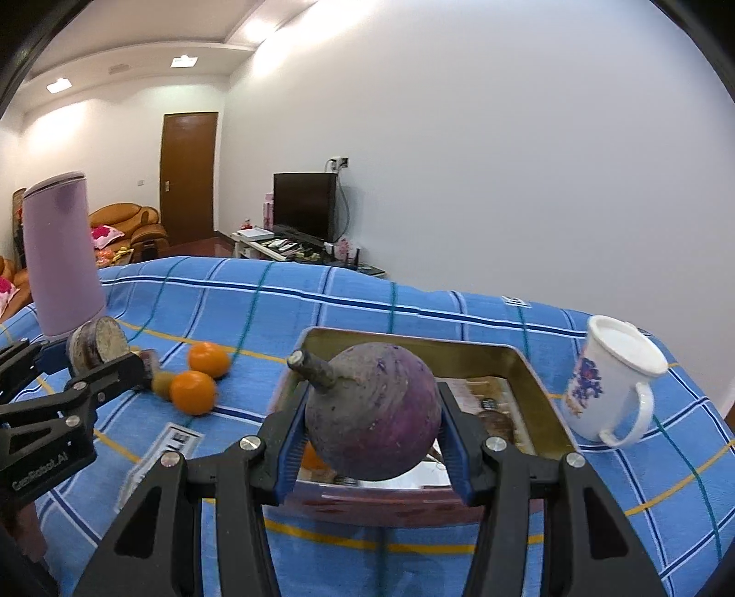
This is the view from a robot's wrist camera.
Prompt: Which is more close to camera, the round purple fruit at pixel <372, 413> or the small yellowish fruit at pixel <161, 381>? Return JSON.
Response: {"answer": "round purple fruit"}

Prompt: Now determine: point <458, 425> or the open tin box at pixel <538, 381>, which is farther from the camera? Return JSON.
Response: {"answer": "open tin box at pixel <538, 381>"}

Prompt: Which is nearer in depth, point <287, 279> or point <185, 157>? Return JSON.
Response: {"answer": "point <287, 279>"}

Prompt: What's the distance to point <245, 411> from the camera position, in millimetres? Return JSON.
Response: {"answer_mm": 206}

